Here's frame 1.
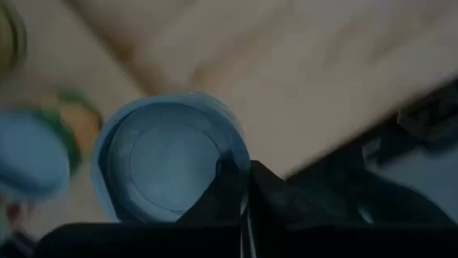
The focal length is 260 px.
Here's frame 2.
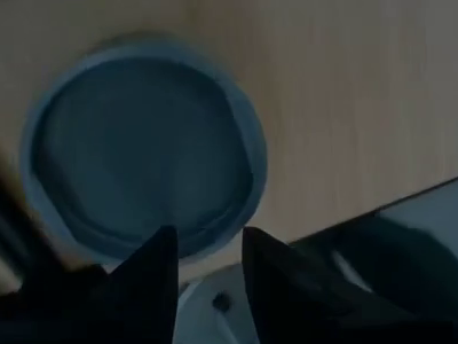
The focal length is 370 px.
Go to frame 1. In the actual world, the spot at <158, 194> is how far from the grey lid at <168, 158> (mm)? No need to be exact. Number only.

17

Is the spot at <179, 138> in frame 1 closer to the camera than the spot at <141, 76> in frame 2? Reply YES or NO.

YES.

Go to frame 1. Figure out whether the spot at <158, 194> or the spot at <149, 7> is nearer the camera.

spot at <158, 194>

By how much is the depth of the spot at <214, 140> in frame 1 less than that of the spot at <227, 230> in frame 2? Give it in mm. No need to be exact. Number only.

50

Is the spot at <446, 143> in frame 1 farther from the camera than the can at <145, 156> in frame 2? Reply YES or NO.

YES.

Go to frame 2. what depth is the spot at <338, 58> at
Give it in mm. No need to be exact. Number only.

191

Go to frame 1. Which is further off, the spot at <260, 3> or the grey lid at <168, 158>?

spot at <260, 3>

